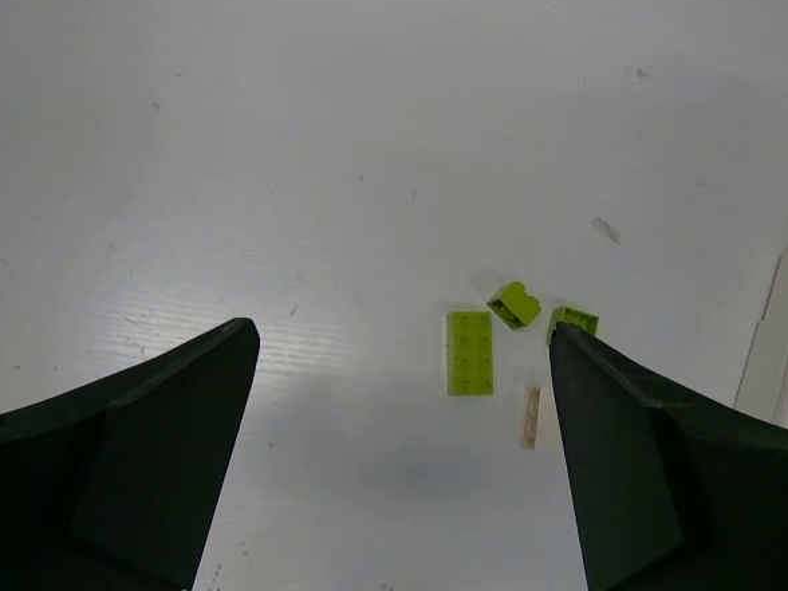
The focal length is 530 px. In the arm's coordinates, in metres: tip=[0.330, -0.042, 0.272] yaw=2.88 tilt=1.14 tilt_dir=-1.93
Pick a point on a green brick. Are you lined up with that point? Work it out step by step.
Green brick: at (468, 359)
Where the gripper would land if lowered vertically: (338, 378)
Error right in the picture ≈ 0.094 m
Error up in the picture ≈ 0.015 m
Picture right, in the arm's axes = (cos(yaw), sin(yaw)) = (cos(2.88), sin(2.88)) = (-0.966, 0.259)
Picture up, in the arm's axes = (-sin(yaw), cos(yaw)) = (-0.259, -0.966)
Move = error right · picture right + error up · picture up = 0.094 · (-0.966, 0.259) + 0.015 · (-0.259, -0.966) = (-0.095, 0.010) m
Target = tip + move = (0.330, -0.042) + (-0.095, 0.010) = (0.235, -0.032) m
Length of the move = √((-0.095)² + 0.010²) = 0.096 m
Lined up (within 0.02 m)? 0.096 ≥ 0.02, so no
